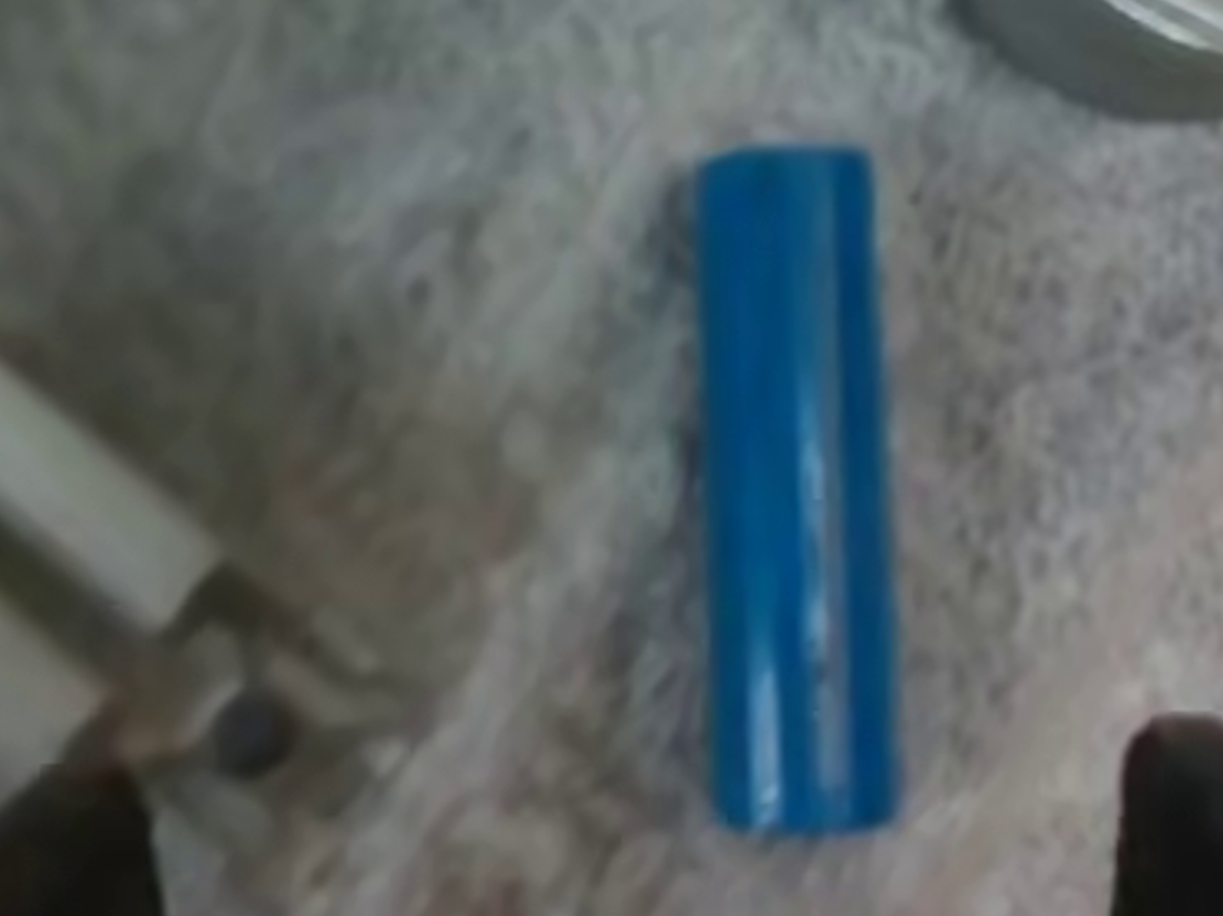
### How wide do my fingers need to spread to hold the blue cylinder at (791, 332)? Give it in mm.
17 millimetres wide.

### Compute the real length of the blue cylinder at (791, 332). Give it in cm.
6.5 centimetres or so.

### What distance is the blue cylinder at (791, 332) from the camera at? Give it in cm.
19.3 centimetres, roughly.

